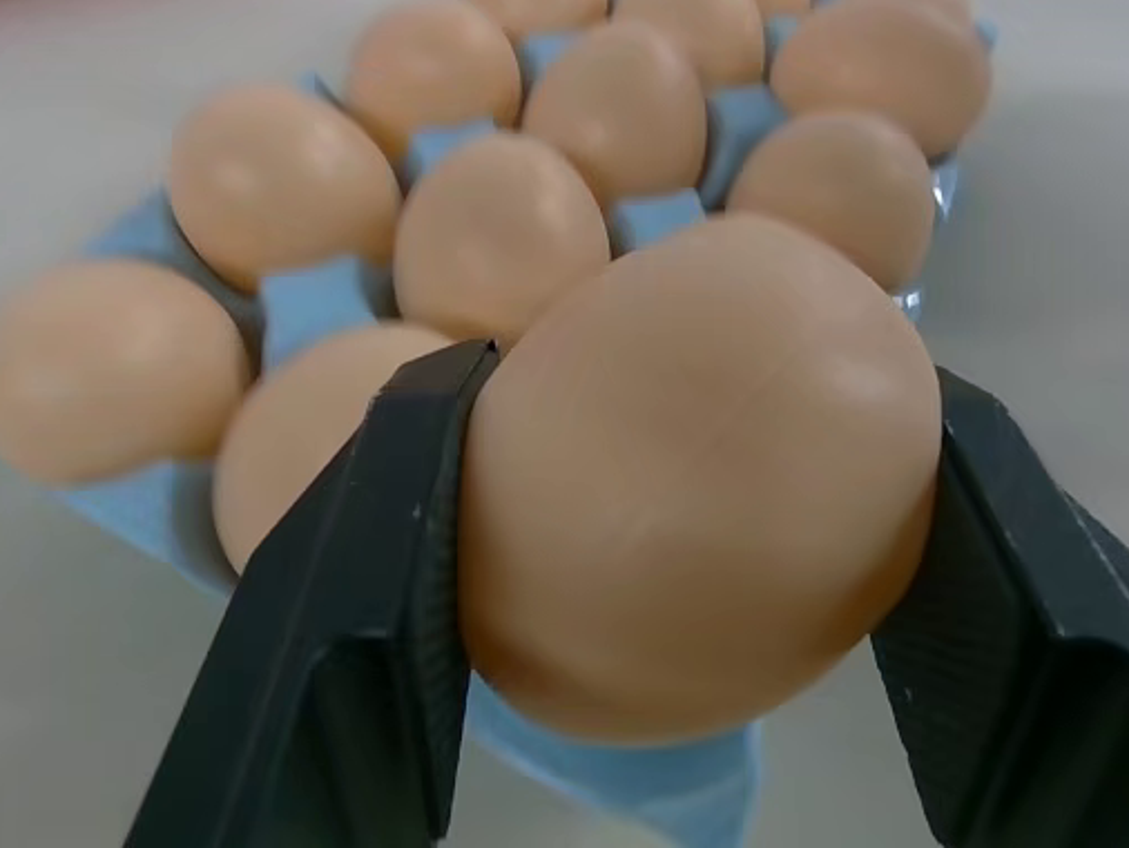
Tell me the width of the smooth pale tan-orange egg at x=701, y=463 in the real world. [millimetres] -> 48 mm.
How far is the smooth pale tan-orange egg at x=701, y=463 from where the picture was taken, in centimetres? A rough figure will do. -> 7 cm.
